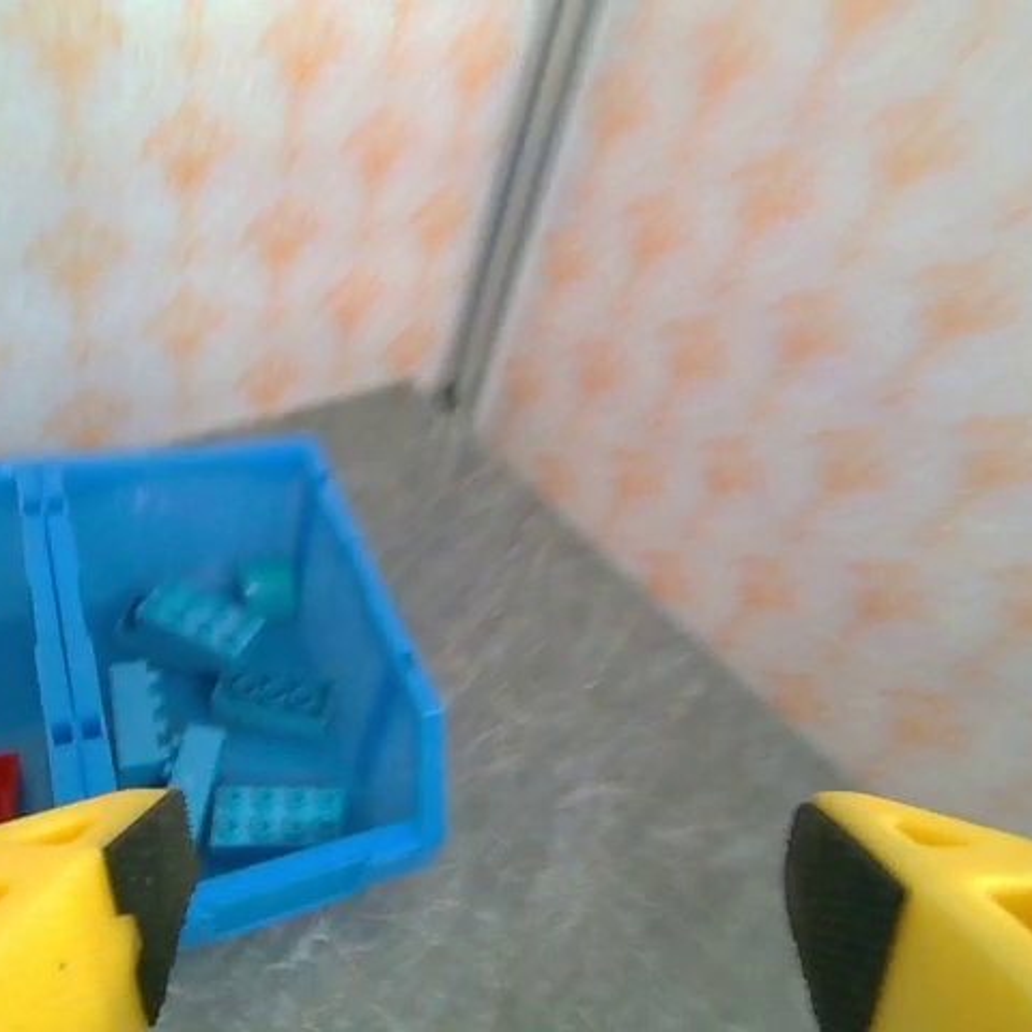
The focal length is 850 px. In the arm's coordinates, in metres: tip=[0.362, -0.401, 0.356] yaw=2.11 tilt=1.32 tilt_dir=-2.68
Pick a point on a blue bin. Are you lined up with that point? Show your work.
Blue bin: pixel (373, 732)
Where the gripper would land if lowered straight down: below the image
Offset right in the image ~ 0.019 m
Offset up in the image ~ 0.216 m
Image right, in the arm's axes = (cos(yaw), sin(yaw)) = (cos(2.11), sin(2.11)) = (-0.513, 0.858)
Image up, in the arm's axes = (-sin(yaw), cos(yaw)) = (-0.858, -0.513)
Move = offset right * image right + offset up * image up = 0.019 * (-0.513, 0.858) + 0.216 * (-0.858, -0.513) = (-0.195, -0.095) m
Target = tip + move = (0.362, -0.401) + (-0.195, -0.095) = (0.167, -0.496) m
Distance to move = sqrt((-0.195)**2 + (-0.095)**2) = 0.217 m
Lined up (within 0.02 m)? 0.217 >= 0.02, so no
